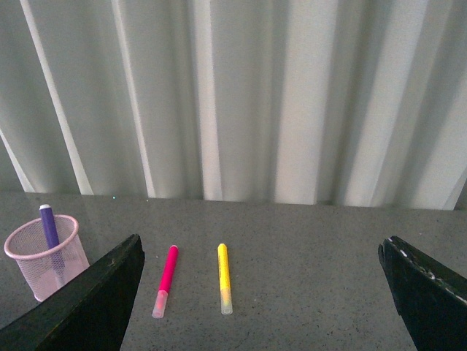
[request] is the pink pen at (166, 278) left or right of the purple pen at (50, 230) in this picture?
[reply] right
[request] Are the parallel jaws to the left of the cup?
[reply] no
